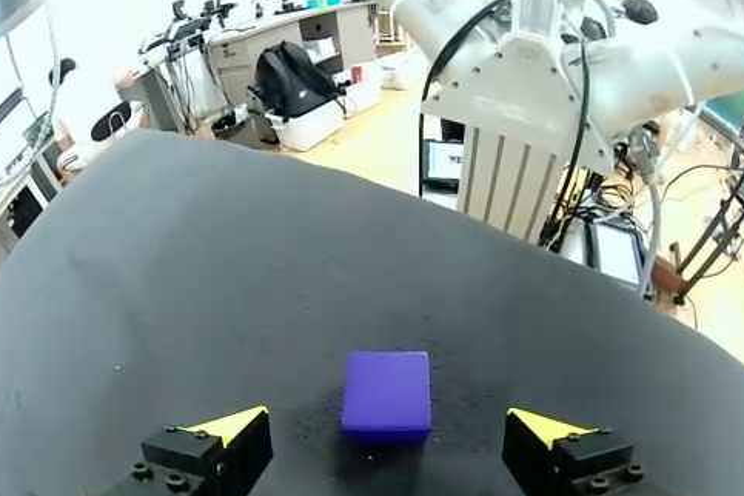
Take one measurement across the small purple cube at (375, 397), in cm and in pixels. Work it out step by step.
Real size ≈ 3.0 cm
Endpoints: (344, 397), (428, 397)
Size in the image = 428 − 344 = 84 px
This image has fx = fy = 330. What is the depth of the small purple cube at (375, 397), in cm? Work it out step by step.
Distance = focal length × real size ÷ size in the image = 330 × 3.0 ÷ 84 = 11.8 cm
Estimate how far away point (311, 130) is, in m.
1.571
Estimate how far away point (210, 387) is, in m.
0.145
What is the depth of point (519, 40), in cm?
27.2
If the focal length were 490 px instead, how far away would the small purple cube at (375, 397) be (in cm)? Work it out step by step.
Distance = focal length × real size ÷ size in the image = 490 × 3.0 ÷ 84 = 17.5 cm
